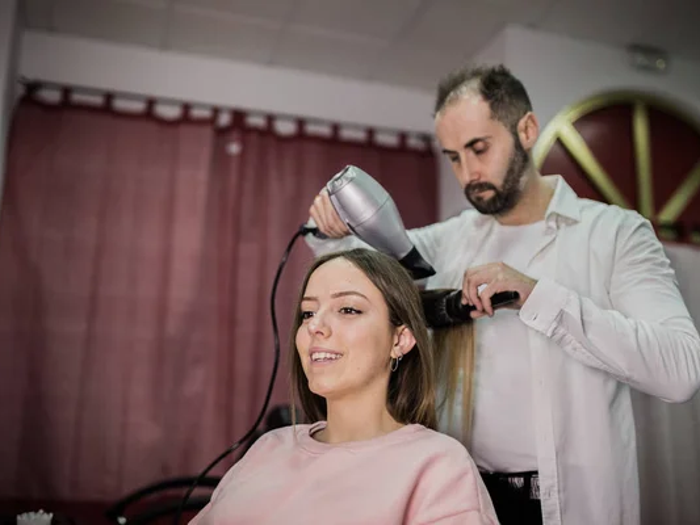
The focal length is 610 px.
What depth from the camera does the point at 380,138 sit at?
149 inches

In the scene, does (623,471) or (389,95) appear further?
(389,95)

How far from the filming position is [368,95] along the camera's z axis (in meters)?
3.72

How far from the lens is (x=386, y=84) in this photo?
3719 millimetres

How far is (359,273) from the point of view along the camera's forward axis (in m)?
1.28

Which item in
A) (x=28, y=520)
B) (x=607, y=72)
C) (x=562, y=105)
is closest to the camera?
(x=28, y=520)

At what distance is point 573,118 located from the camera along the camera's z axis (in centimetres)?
218

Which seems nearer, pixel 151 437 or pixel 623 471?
pixel 623 471

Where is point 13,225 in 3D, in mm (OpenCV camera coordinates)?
(-1741, -194, 3127)

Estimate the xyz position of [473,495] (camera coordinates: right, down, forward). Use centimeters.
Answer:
(21, 39, 103)

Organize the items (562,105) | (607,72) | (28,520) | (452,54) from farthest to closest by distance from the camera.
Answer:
(452,54) > (607,72) > (562,105) > (28,520)

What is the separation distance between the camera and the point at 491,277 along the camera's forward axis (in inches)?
46.4

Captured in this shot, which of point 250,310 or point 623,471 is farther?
point 250,310

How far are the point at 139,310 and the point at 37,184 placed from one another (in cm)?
85

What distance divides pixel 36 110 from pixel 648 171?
10.5ft

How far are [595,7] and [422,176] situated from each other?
161cm

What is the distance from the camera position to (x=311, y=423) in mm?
1398

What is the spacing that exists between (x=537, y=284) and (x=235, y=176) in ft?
8.57

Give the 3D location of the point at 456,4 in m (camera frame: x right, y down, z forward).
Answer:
(0.53, -1.28, 3.02)

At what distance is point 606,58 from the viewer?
2.89m

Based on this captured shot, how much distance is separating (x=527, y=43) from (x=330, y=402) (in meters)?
2.45

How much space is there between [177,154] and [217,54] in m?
0.62

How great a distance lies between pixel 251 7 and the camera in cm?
303
